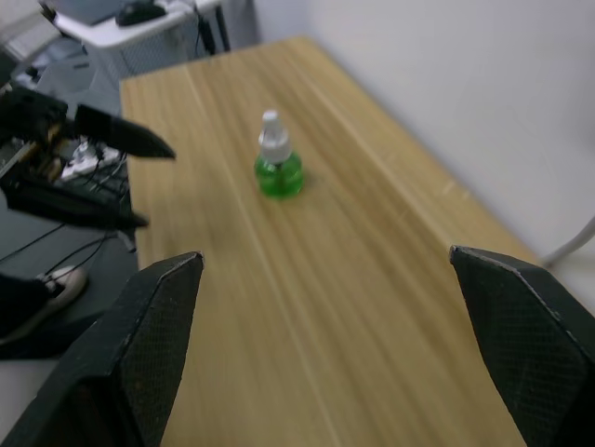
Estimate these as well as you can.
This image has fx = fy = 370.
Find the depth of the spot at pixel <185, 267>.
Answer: 3.6 in
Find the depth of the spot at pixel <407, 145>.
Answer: 16.7 in
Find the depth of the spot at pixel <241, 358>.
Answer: 10.9 in
